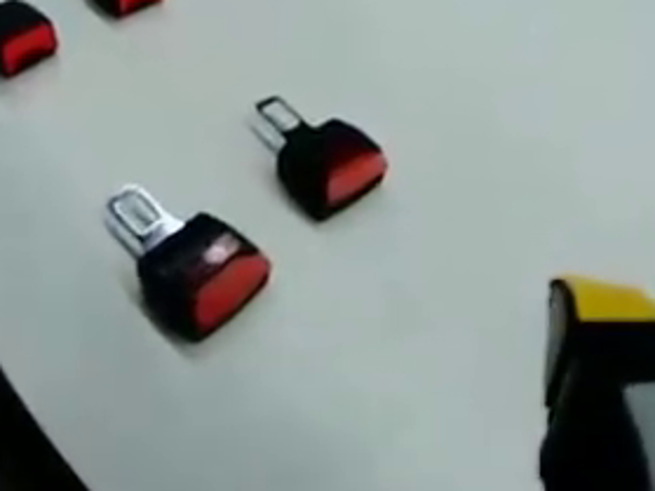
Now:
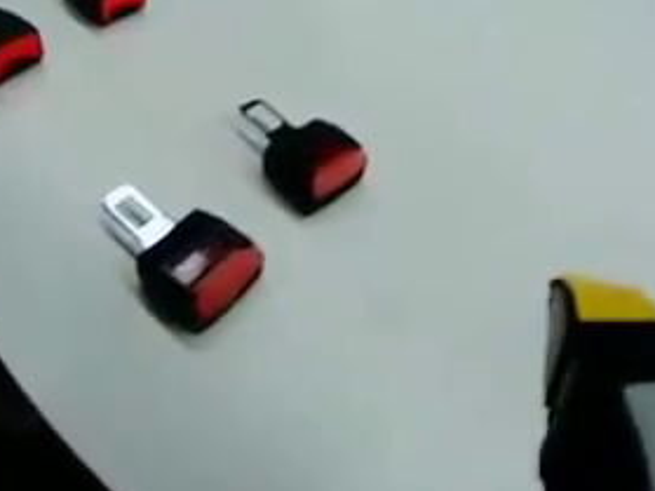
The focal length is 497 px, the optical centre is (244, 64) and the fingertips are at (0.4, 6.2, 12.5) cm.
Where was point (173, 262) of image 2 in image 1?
[174, 267]
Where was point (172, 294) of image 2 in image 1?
[172, 301]
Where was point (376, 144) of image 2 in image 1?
[398, 145]
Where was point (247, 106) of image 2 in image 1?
[264, 104]
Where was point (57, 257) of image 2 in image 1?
[60, 257]
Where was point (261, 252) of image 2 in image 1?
[268, 259]
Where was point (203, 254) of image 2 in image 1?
[205, 260]
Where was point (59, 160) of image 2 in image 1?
[71, 155]
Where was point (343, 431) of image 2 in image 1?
[343, 448]
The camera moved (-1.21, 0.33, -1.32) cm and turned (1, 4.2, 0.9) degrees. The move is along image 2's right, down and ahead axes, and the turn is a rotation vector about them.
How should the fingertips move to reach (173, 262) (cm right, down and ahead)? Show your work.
In image 1: (174, 267)
Lens distortion: significant, but it mostly cancels in the depth
Without the rotation = (174, 267) rotated by (-1, -4.2, -0.9) degrees = (139, 281)
Disparity in x = 139 − 173 = -34 px
Pixels from centre = 139 − 244 = -105 px
Depth = (focal length × move right − pixels from centre × move ahead) / disparity = (497 × (-1.21) − (-105) × (-1.32)) / (-34) = (-601.37 − 138.6) / (-34) = -739.97 / (-34) = 21.8 cm
Right of the camera ≈ -3.3 cm
Down from the camera ≈ 9.3 cm
From the fingertips = (right, down, depth) − fingertips = (-3.3, 9.3, 21.8) − (0.4, 6.2, 12.5) = (-3.7, 3.1, 9.3) cm
Would closing now pinch that exact spot? no
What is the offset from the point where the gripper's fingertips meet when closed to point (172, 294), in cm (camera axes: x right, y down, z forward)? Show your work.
In image 1: (172, 301)
Lens distortion: significant, but it mostly cancels in the depth
Without the rotation = (172, 301) rotated by (-1, -4.2, -0.9) degrees = (137, 316)
Disparity in x = 137 − 172 = -35 px
Pixels from centre = 137 − 244 = -107 px
Depth = (focal length × move right − pixels from centre × move ahead) / disparity = (497 × (-1.21) − (-107) × (-1.32)) / (-35) = (-601.37 − 141.24) / (-35) = -742.61 / (-35) = 21.2 cm
Right of the camera ≈ -3.3 cm
Down from the camera ≈ 10.7 cm
From the fingertips = (right, down, depth) − fingertips = (-3.3, 10.7, 21.2) − (0.4, 6.2, 12.5) = (-3.7, 4.5, 8.7) cm
Would closing now pinch that exact spot? no
